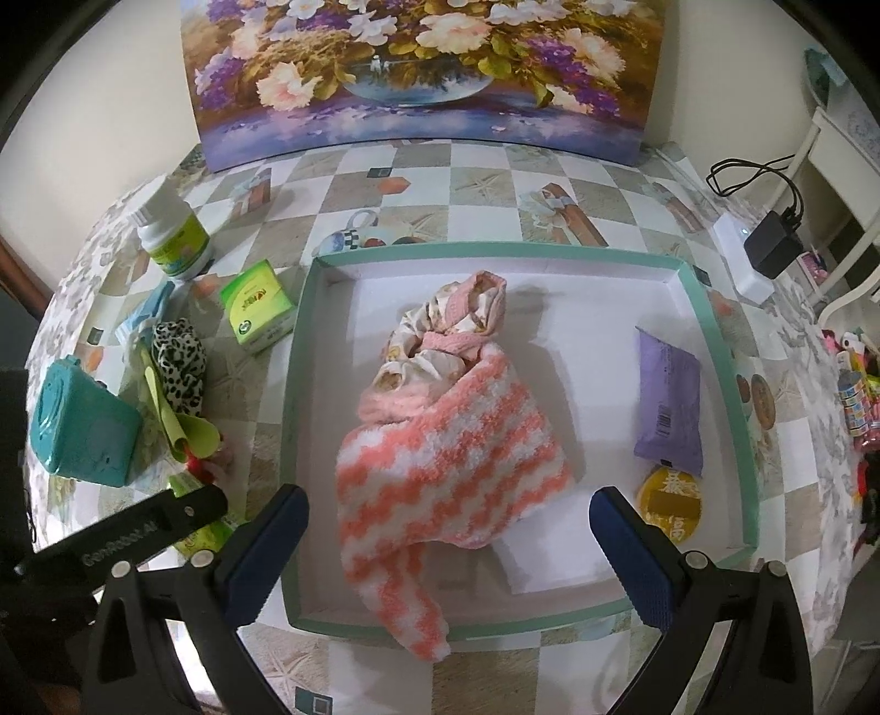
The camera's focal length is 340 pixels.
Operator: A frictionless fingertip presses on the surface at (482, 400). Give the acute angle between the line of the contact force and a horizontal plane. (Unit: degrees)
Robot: 59
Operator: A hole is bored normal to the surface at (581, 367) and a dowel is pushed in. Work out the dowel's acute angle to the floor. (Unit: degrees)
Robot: 89
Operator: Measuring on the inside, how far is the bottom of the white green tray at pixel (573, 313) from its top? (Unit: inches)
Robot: 0.9
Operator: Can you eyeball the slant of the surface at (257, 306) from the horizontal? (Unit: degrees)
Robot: 2
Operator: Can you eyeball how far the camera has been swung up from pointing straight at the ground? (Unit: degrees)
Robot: 27
